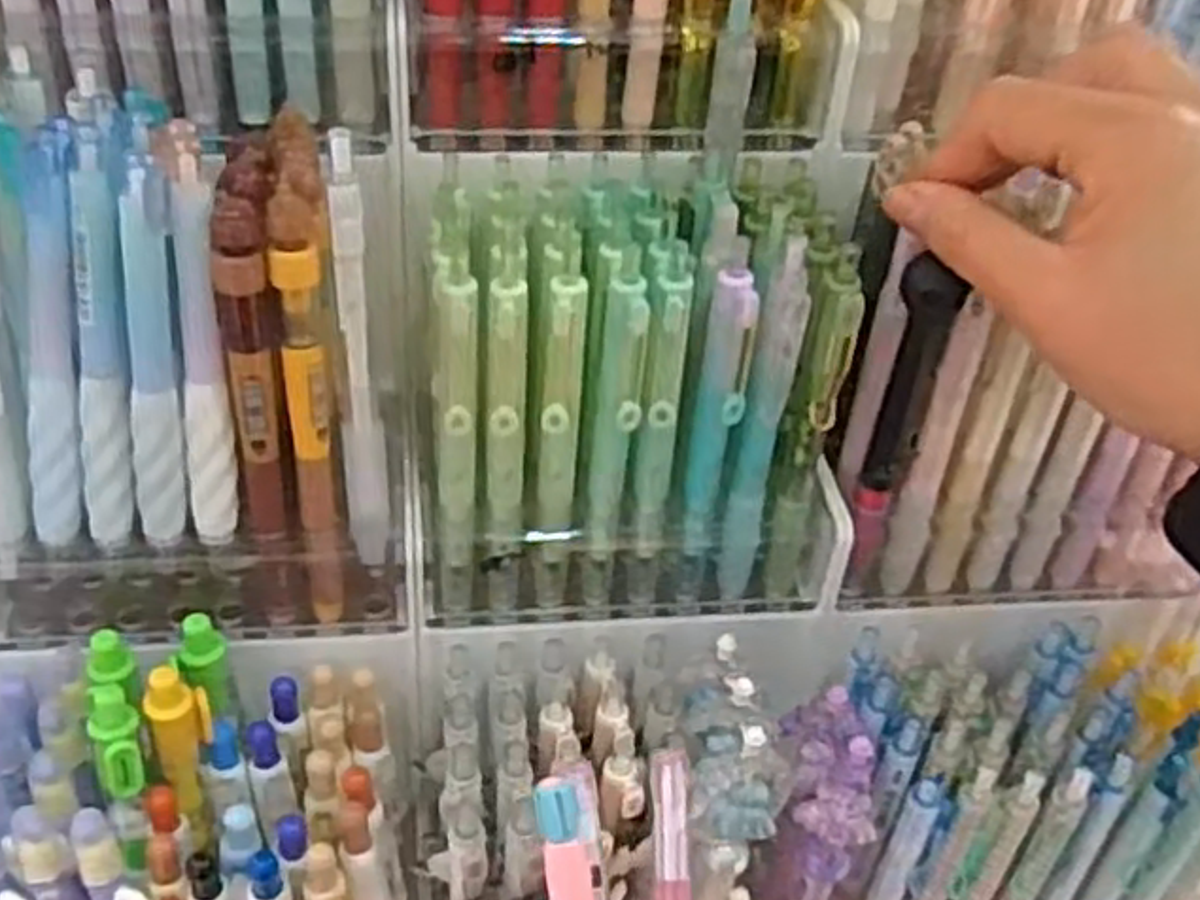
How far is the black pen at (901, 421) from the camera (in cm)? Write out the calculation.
Edge pixels: (954, 274), (849, 579)
True span parallel to the image plane ≈ 10.2 cm
Span in the image = √((954 - 849)² + (579 - 274)²) = 323 px
Focal length ≈ 1190 px
Depth = focal length · true span / span in the image = 1190 · 10.2 / 323 = 37.6 cm
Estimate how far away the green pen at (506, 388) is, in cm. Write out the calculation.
Edge pixels: (508, 216), (506, 607)
True span parallel to the image plane ≈ 11.9 cm
Span in the image = √((508 - 506)² + (607 - 216)²) = 391 px
Depth = focal length · true span / span in the image = 1190 · 11.9 / 391 = 36.2 cm
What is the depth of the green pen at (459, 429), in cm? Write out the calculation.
Edge pixels: (456, 252), (454, 611)
True span parallel to the image plane ≈ 10.9 cm
Span in the image = √((456 - 454)² + (611 - 252)²) = 359 px
Depth = focal length · true span / span in the image = 1190 · 10.9 / 359 = 36.1 cm
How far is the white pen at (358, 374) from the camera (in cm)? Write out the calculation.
Edge pixels: (338, 129), (374, 567)
True span parallel to the image plane ≈ 12.8 cm
Span in the image = √((374 - 338)² + (567 - 129)²) = 439 px
Depth = focal length · true span / span in the image = 1190 · 12.8 / 439 = 34.7 cm
